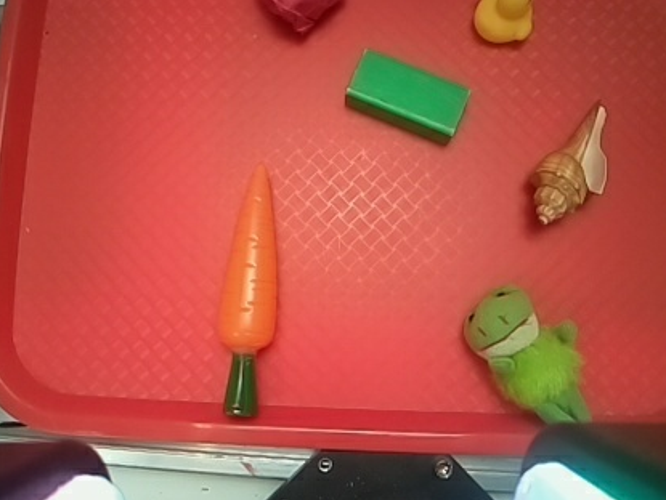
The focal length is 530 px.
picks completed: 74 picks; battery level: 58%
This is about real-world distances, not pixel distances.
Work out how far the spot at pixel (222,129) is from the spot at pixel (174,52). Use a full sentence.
As the crow flies, the spot at pixel (222,129) to the spot at pixel (174,52) is 5.7 centimeters.

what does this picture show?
it shows a red tray with a toy carrot, a green block, a seashell, a plush frog, a yellow duck and a crumpled reddish object on it.

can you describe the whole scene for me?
a red tray with a textured surface holds a handful of small objects, including a toy carrot, a green block, a seashell and a fuzzy green frog. a yellow rubber duck and a crumpled dark red thing are partly cut off at the top. the tips of a gripper show at the bottom corners.

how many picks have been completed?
74 picks have been completed.

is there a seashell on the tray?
yes, there's a spiral seashell on the right side of the tray.

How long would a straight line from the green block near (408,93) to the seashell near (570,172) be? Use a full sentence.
Going straight from the green block near (408,93) to the seashell near (570,172) covers 9.2 centimeters.

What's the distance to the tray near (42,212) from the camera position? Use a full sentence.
The camera sees the tray near (42,212) at a depth of 29.4 centimeters.

